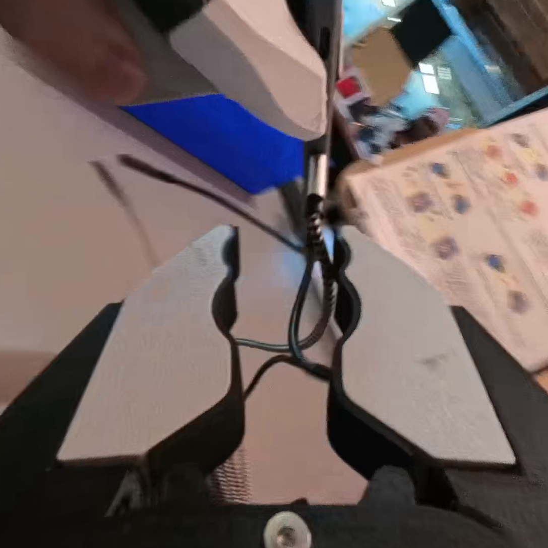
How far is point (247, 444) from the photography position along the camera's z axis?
11.36 inches

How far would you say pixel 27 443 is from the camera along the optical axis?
67 mm

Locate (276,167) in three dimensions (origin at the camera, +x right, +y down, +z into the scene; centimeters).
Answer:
(0.4, -12.4, 45.2)

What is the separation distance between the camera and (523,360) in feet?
1.462

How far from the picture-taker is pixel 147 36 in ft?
0.286

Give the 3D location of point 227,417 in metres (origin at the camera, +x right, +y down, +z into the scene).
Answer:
(-0.008, 0.025, 0.073)

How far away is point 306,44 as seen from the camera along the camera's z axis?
0.318 ft

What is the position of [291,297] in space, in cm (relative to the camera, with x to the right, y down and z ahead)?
(2.2, 2.4, 46.7)

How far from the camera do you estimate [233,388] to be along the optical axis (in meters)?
0.075

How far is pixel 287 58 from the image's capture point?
3.57 inches

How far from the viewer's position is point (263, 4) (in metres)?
0.083

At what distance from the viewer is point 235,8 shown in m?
0.076
